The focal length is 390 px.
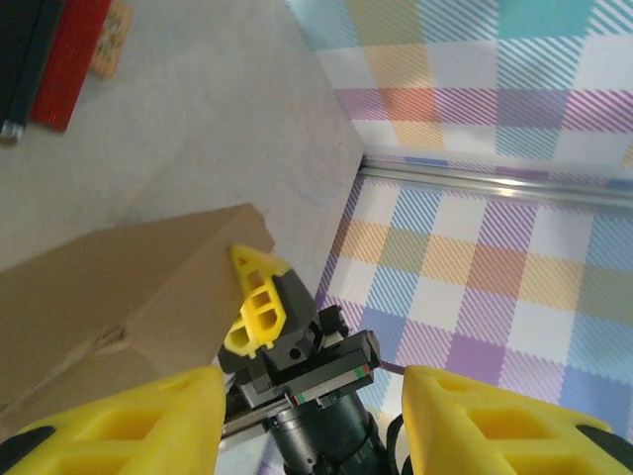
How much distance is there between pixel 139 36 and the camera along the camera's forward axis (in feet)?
1.11

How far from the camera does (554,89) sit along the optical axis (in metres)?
0.50

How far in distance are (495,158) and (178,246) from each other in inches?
25.60

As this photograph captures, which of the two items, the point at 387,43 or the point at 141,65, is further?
the point at 387,43

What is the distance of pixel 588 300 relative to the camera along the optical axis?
0.64 meters

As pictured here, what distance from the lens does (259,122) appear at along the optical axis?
50.3cm

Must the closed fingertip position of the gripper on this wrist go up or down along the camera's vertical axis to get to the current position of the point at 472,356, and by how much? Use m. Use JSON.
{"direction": "down", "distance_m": 0.172}

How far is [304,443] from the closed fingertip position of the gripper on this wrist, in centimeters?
13.4

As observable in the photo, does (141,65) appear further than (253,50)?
No

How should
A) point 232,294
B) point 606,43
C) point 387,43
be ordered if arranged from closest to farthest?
point 232,294 < point 606,43 < point 387,43

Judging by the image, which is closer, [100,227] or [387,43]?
[100,227]

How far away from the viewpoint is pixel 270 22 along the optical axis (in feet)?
1.58

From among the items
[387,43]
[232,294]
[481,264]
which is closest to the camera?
[232,294]

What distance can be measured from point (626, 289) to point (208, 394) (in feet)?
2.50

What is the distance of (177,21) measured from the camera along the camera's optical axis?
369 millimetres

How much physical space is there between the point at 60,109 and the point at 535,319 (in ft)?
2.36

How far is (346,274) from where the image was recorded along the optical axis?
0.83 m

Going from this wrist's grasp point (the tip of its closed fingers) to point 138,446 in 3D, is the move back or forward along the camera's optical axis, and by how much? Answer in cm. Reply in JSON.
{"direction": "back", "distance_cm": 3.4}

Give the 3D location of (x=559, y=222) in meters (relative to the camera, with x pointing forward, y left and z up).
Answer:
(0.696, -0.449, 0.030)

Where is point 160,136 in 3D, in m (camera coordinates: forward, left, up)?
(0.379, 0.147, 0.101)

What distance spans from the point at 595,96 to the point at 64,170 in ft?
1.98

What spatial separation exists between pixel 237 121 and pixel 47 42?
254 millimetres

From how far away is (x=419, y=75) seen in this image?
0.56 m

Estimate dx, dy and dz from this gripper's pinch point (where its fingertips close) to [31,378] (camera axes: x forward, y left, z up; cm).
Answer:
(2.2, 8.4, -0.7)

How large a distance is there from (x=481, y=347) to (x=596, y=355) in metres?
0.17

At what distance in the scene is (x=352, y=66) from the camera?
0.58m

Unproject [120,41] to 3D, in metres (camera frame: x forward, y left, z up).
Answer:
(0.311, 0.154, 0.160)
